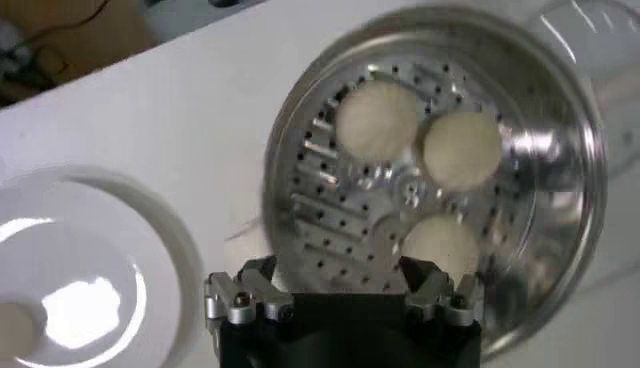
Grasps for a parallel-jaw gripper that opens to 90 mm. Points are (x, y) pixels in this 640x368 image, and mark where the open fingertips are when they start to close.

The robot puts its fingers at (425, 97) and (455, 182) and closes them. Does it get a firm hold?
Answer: No

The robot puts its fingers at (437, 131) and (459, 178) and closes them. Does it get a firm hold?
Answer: No

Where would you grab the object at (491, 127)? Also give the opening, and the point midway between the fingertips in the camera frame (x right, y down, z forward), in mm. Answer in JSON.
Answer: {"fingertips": [[455, 105], [455, 197]], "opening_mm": 90, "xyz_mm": [130, -35, 327]}

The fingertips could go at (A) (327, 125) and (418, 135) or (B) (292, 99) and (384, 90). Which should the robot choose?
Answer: A

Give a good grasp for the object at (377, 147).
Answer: [[370, 169], [382, 76]]

